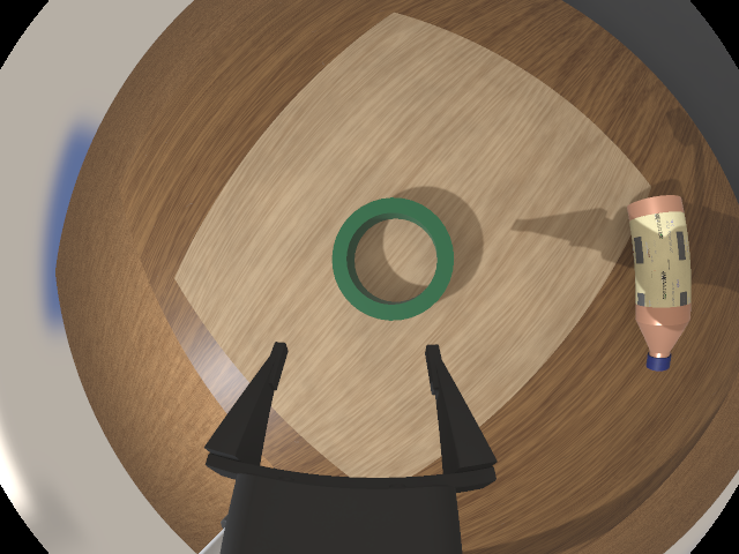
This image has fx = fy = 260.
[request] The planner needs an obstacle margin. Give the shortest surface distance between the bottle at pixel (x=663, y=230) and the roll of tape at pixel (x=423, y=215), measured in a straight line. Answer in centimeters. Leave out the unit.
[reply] 19.1
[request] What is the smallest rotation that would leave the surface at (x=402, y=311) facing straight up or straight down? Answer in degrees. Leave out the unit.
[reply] 1
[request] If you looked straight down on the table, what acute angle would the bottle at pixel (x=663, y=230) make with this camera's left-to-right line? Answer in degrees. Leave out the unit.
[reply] 85
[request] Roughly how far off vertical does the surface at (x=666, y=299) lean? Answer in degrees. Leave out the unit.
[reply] 46
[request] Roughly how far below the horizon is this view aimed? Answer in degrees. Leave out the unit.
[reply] 77
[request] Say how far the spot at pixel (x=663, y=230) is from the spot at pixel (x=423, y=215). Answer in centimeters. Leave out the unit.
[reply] 22.8
